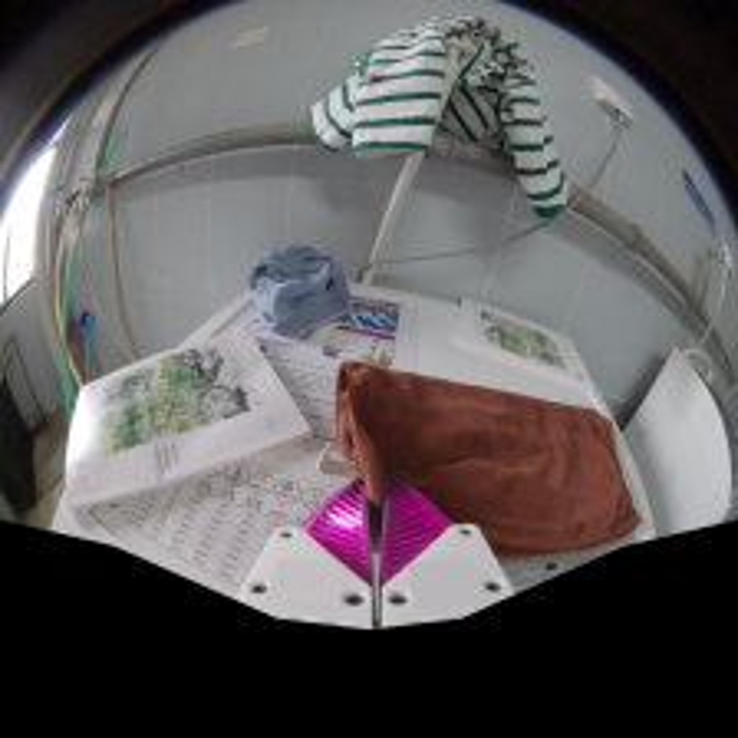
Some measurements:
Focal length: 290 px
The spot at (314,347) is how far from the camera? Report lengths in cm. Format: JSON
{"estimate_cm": 33.2}
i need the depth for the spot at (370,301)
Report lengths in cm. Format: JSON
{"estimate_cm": 45.6}
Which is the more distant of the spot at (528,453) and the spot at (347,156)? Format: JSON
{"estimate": "spot at (347,156)"}
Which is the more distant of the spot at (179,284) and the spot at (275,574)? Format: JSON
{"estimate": "spot at (179,284)"}
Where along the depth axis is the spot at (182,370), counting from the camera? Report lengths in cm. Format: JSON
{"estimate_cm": 24.3}
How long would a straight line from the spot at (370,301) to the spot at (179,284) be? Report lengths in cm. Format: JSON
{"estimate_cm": 52.5}
